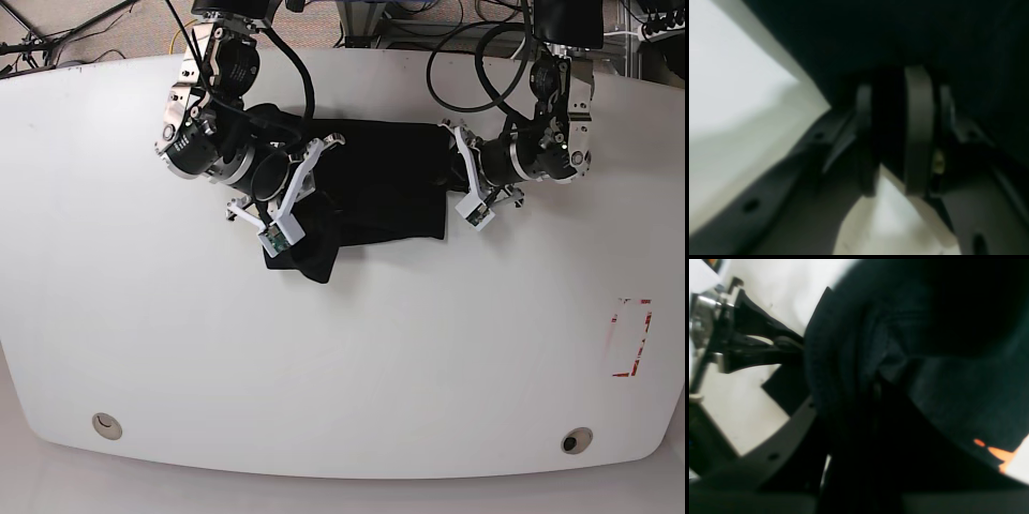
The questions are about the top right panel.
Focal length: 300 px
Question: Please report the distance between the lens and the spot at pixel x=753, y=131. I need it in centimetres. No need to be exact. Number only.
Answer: 13

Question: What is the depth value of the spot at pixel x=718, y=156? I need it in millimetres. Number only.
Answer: 130

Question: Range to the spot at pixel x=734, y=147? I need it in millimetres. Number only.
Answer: 131

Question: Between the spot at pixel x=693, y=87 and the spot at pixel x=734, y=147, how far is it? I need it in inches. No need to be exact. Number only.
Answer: 1

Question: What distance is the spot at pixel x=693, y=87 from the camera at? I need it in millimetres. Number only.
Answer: 127

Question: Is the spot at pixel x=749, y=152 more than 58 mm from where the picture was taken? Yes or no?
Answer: Yes

